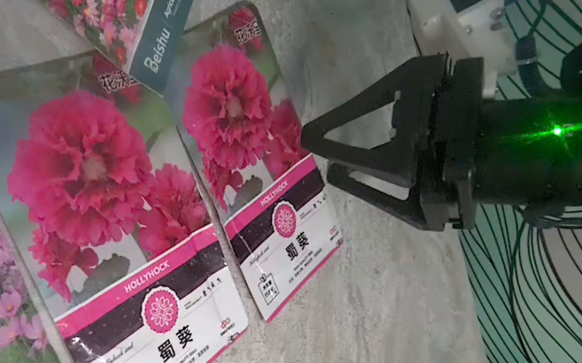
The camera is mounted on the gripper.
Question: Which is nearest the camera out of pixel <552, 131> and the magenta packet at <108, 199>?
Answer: The magenta packet at <108, 199>, by the look of it.

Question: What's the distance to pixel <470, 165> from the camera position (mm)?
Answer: The camera is 288 millimeters from pixel <470, 165>.

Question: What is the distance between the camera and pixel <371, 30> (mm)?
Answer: Pixel <371, 30> sits about 472 millimeters away.

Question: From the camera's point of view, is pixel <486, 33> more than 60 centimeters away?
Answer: No.

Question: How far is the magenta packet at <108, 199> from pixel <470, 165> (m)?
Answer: The distance is about 0.194 meters.

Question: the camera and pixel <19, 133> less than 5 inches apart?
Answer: No.

